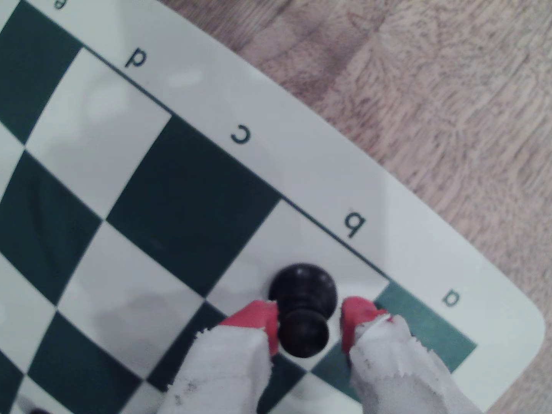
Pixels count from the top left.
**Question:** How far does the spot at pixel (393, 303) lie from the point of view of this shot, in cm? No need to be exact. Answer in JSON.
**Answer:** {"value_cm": 13}

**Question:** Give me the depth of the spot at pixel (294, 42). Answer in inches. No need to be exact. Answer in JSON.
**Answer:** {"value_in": 5}

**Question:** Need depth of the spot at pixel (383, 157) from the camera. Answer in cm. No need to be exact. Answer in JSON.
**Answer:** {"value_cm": 12}

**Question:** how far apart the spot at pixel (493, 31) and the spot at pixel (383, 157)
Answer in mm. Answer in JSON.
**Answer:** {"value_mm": 51}

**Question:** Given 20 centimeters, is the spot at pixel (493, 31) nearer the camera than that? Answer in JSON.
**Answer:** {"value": true}

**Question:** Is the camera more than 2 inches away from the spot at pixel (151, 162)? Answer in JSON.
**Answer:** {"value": true}

